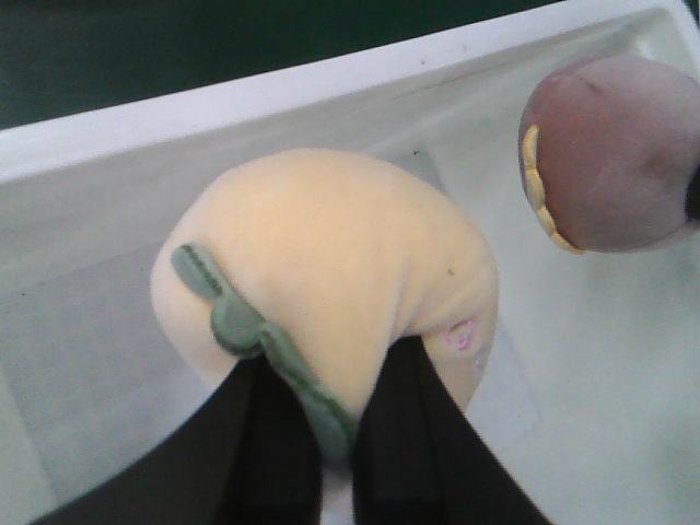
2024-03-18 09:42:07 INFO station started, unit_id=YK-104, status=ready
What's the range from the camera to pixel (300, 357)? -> 8.9 cm
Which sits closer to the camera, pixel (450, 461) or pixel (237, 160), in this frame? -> pixel (450, 461)
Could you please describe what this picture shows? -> A blurry close-up shows a soft, cream-coloured plush-like object with a green strip at the dark gripper fingers, above a pale tray or bin that also has a rounded mauve-brown object at the right.
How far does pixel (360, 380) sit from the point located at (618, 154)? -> 14.0 cm
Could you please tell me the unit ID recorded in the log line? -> YK-104
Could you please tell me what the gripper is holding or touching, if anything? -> A soft, cream-coloured plush-like object
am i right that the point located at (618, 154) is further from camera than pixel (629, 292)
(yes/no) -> no
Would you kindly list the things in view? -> Cream plush-like object with green strip, rounded mauve-brown object, pale tray or bin, dark gripper fingers
